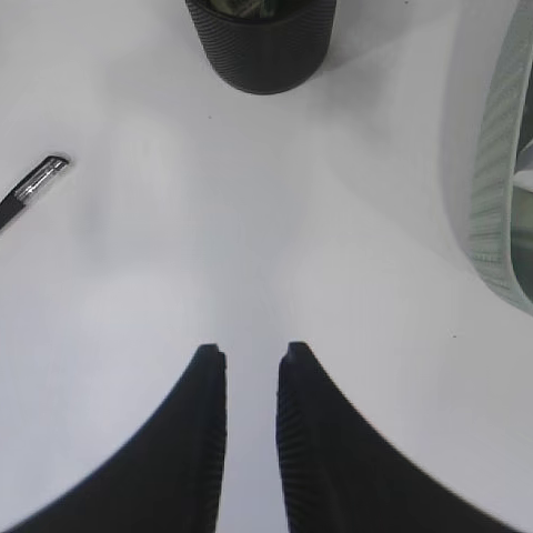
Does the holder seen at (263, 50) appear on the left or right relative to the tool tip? right
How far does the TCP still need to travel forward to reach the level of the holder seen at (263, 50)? 18.2 centimetres
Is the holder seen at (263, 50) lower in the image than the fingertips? no
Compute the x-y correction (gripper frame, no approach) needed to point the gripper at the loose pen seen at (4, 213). 14.7 centimetres left; 5.0 centimetres down
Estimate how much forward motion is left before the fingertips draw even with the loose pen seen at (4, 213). 22.3 centimetres
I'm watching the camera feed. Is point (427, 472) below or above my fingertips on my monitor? below
